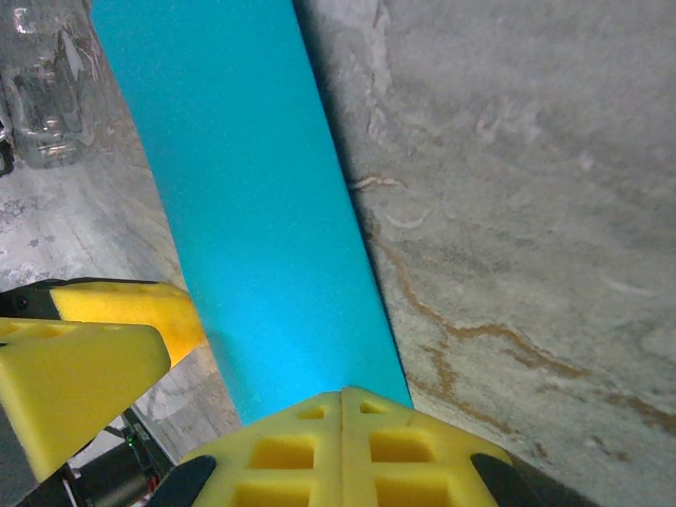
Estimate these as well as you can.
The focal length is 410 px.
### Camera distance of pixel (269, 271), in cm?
9.9 centimetres

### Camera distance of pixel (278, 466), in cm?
7.3 centimetres

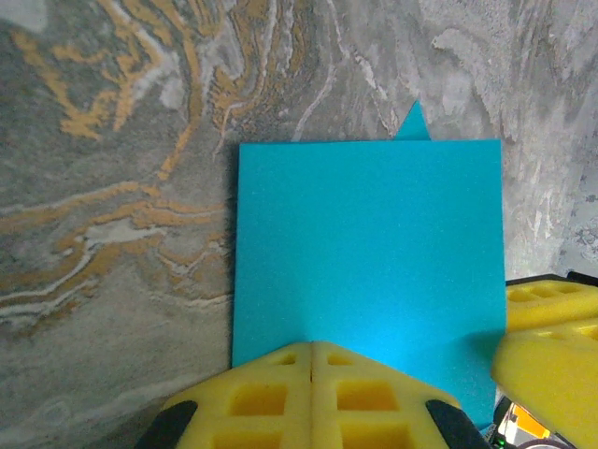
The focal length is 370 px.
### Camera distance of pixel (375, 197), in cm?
9.3 centimetres

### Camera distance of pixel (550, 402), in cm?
10.0 centimetres

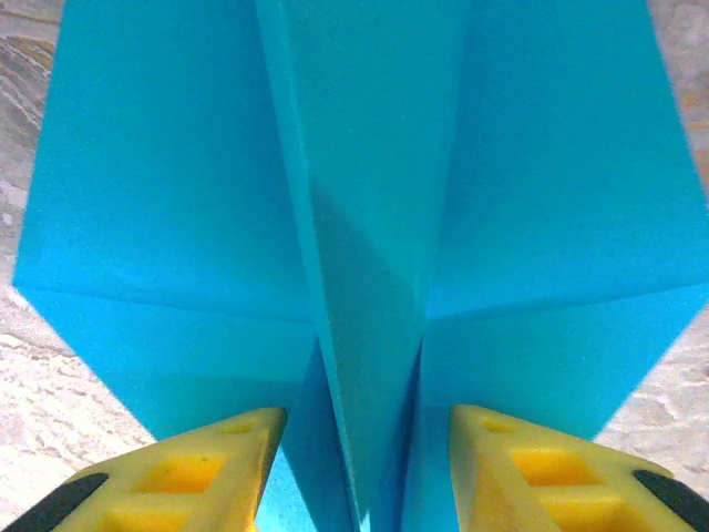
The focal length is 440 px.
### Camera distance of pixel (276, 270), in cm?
9.1 centimetres

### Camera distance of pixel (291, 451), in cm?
9.0 centimetres

